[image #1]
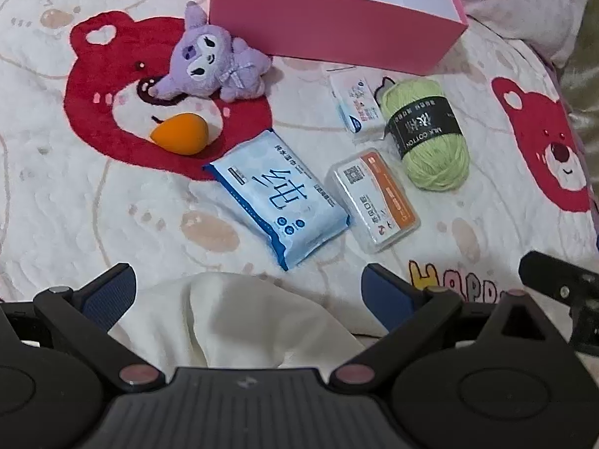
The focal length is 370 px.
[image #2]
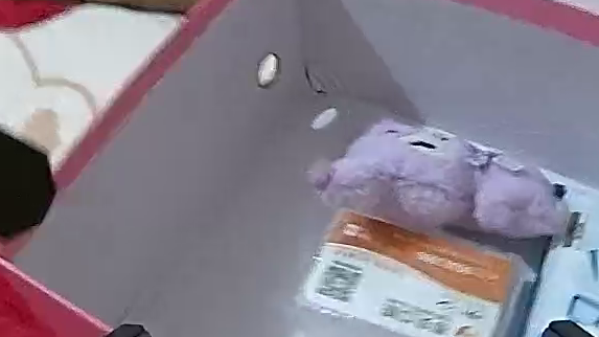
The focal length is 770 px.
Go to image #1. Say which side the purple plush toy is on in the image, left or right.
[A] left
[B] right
[A] left
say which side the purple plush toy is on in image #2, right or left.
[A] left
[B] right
[B] right
